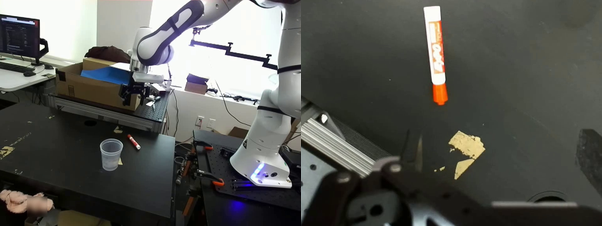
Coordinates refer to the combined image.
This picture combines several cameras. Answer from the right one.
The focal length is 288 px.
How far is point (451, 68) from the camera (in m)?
0.38
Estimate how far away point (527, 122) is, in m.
0.41
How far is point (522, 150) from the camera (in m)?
0.43
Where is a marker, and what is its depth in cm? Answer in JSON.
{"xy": [436, 49], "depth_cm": 35.8}
